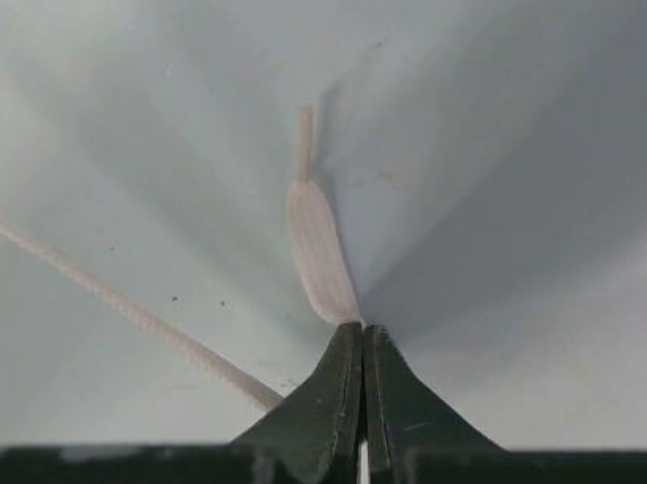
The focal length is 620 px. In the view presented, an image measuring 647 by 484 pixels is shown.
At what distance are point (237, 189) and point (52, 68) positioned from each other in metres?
0.04

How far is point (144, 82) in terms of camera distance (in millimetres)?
129

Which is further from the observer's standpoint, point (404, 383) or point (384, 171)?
point (384, 171)

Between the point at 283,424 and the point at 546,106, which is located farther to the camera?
the point at 546,106

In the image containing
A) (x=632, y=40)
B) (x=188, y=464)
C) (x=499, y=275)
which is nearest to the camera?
(x=188, y=464)

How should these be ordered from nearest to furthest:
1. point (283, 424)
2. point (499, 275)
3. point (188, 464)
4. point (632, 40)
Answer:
point (188, 464) → point (283, 424) → point (632, 40) → point (499, 275)

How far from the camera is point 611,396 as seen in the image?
15.5 cm

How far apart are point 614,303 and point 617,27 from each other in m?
0.06

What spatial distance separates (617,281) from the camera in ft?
0.46

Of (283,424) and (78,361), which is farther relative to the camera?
(78,361)

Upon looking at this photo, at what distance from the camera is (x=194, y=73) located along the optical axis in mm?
127

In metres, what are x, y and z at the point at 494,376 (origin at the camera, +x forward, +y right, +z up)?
(0.154, 0.044, -0.034)

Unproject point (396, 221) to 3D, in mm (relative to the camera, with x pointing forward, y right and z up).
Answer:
(138, 17, 5)

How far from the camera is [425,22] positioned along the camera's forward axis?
4.75 inches

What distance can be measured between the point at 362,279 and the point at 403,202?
2.1 cm

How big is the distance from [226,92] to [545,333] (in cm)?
9.3

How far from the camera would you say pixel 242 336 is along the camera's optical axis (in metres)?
0.15

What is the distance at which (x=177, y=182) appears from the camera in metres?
0.14

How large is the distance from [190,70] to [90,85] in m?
0.02

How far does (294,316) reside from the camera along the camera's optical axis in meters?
0.15

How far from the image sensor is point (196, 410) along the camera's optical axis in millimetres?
163

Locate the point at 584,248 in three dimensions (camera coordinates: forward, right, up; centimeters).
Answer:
(13.8, 6.0, -0.1)

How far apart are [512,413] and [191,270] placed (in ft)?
0.30
